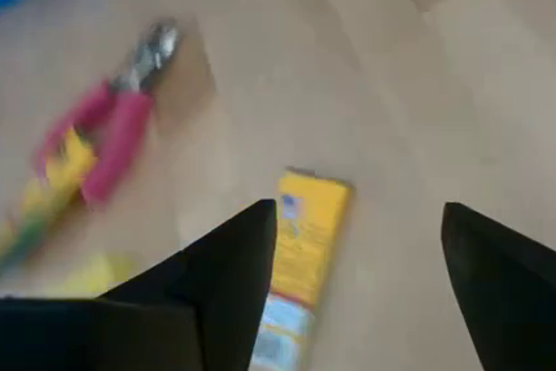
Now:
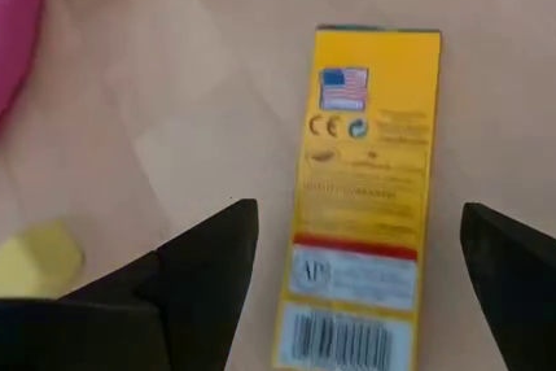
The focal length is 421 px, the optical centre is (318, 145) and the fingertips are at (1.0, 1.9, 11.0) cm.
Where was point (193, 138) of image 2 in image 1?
[210, 218]
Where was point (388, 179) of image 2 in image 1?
[305, 262]
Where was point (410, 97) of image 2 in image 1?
[323, 219]
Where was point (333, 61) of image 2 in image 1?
[289, 191]
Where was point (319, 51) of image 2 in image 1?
[283, 184]
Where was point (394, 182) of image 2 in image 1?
[308, 264]
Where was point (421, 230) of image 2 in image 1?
[317, 293]
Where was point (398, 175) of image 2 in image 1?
[310, 261]
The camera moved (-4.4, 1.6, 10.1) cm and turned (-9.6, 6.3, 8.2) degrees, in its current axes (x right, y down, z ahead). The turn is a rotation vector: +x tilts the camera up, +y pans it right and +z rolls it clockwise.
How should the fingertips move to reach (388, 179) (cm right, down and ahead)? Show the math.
Same point in image 1: (305, 262)
Lens distortion: small
Without the rotation = (305, 262) rotated by (9.6, -6.3, -8.2) degrees = (271, 193)
Disparity in x = 271 − 388 = -117 px
Pixels from centre = 271 − 318 = -47 px
Depth = (focal length × move right − pixels from centre × move ahead) / disparity = (421 × (-4.4) − (-47) × 10.1) / (-117) = (-1852.4 − (-474.7)) / (-117) = -1377.7 / (-117) = 11.8 cm
Right of the camera = (x − centre x) × depth / focal length = (388 − 318) × 11.8 / 421 = 2.0 cm
Down from the camera = (y − centre y) × depth / focal length = (179 − 145) × 11.8 / 421 = 1.0 cm
From the fingertips = (right, down, depth) − fingertips = (2.0, 1.0, 11.8) − (1.0, 1.9, 11.0) = (1.0, -0.9, 0.8) cm
Between the fingers? maybe
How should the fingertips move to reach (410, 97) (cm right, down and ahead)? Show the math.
Same point in image 1: (323, 219)
Lens distortion: small
Without the rotation = (323, 219) rotated by (9.6, -6.3, -8.2) degrees = (282, 150)
Disparity in x = 282 − 410 = -128 px
Pixels from centre = 282 − 318 = -36 px
Depth = (focal length × move right − pixels from centre × move ahead) / disparity = (421 × (-4.4) − (-36) × 10.1) / (-128) = (-1852.4 − (-363.6)) / (-128) = -1488.8 / (-128) = 11.6 cm
Right of the camera = (x − centre x) × depth / focal length = (410 − 318) × 11.6 / 421 = 2.5 cm
Down from the camera = (y − centre y) × depth / focal length = (97 − 145) × 11.6 / 421 = -1.3 cm
From the fingertips = (right, down, depth) − fingertips = (2.5, -1.3, 11.6) − (1.0, 1.9, 11.0) = (1.5, -3.2, 0.6) cm
Between the fingers? no
